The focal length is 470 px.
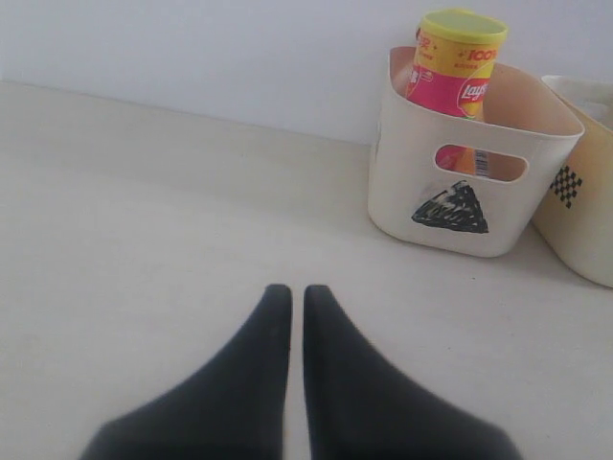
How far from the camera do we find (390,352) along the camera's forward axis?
362 mm

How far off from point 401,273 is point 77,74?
21.23 inches

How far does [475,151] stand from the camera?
432mm

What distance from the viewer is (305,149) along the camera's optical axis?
64.3 centimetres

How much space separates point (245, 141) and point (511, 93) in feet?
1.120

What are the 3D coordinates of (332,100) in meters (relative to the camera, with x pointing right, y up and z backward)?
(0.040, 0.151, -0.659)

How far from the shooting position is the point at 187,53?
0.645 m

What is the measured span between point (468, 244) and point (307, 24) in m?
0.342

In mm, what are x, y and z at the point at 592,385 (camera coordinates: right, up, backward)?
(221, -136, -365)

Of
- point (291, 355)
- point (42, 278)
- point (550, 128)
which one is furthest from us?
point (550, 128)

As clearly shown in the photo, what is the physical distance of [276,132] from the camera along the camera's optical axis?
0.678 meters

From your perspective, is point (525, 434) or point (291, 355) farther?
point (525, 434)

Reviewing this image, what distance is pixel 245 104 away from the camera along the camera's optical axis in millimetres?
676

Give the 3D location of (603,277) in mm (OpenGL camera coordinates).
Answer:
(295, -68, -469)

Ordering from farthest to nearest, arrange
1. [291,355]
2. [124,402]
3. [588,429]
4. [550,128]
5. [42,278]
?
1. [550,128]
2. [42,278]
3. [588,429]
4. [124,402]
5. [291,355]

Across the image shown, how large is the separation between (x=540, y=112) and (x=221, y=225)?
36.3cm

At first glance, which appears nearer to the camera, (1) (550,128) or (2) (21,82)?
(1) (550,128)

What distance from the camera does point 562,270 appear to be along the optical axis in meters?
0.491

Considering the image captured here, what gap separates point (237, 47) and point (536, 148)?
0.404m

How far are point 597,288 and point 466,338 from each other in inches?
7.15

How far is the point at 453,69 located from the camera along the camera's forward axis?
392mm

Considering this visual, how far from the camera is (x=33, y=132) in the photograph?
56.8cm
